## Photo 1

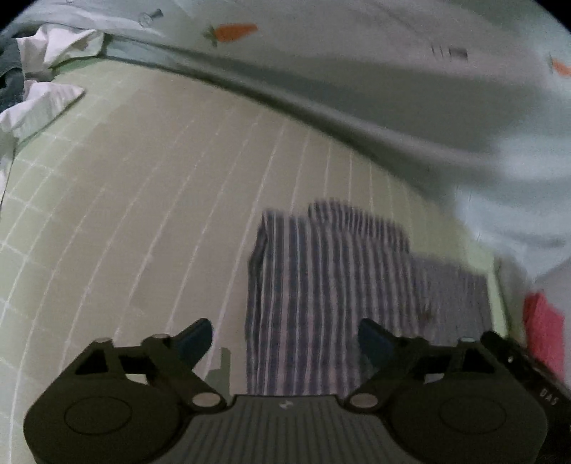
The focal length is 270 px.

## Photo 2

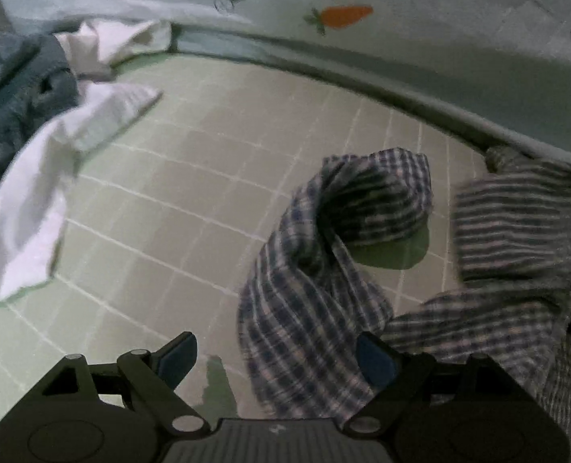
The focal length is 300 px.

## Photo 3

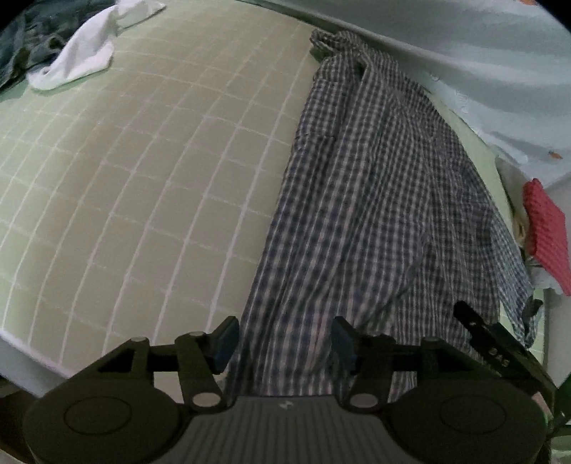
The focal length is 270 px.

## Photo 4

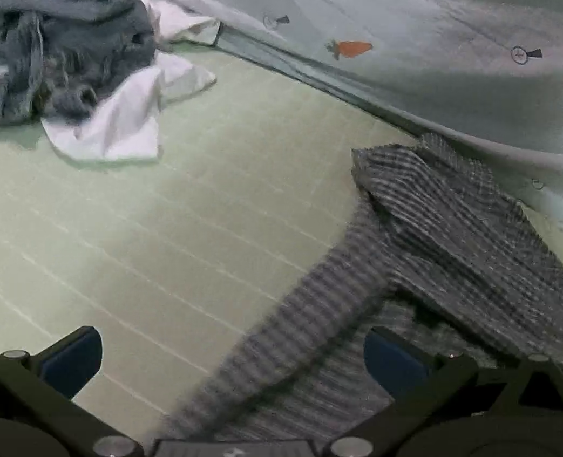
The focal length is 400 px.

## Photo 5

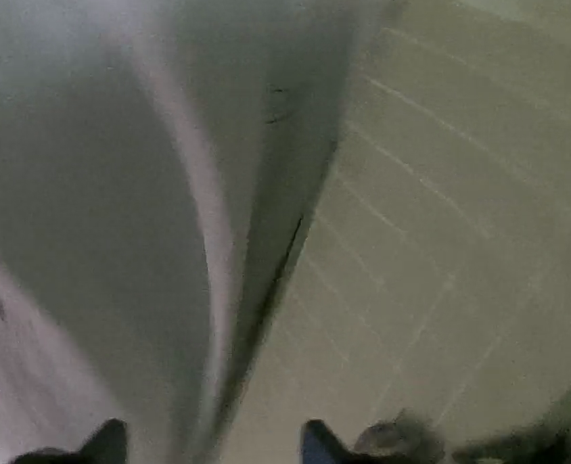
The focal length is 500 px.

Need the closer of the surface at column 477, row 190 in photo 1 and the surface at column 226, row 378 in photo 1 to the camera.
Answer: That's the surface at column 226, row 378 in photo 1.
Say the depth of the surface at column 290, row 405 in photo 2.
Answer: Roughly 158 mm.
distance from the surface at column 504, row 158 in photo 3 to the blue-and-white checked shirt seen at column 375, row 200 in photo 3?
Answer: roughly 623 mm
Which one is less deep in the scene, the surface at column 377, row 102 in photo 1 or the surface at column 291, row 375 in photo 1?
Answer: The surface at column 291, row 375 in photo 1 is in front.
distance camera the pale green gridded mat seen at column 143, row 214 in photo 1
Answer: Its depth is about 221 mm.
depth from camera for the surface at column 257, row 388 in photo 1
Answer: Close to 185 mm.
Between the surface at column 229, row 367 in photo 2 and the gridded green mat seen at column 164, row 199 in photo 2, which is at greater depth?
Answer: The gridded green mat seen at column 164, row 199 in photo 2 is deeper.
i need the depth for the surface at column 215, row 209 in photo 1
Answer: Somewhere near 255 mm.
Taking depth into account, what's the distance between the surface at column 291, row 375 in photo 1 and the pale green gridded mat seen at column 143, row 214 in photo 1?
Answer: Just about 192 mm.
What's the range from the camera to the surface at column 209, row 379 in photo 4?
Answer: It's 297 mm away.
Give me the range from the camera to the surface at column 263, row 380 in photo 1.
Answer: 188 mm.
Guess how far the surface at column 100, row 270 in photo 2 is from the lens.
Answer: 197 mm or so.
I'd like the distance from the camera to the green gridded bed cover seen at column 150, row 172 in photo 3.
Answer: The green gridded bed cover seen at column 150, row 172 in photo 3 sits about 217 mm away.
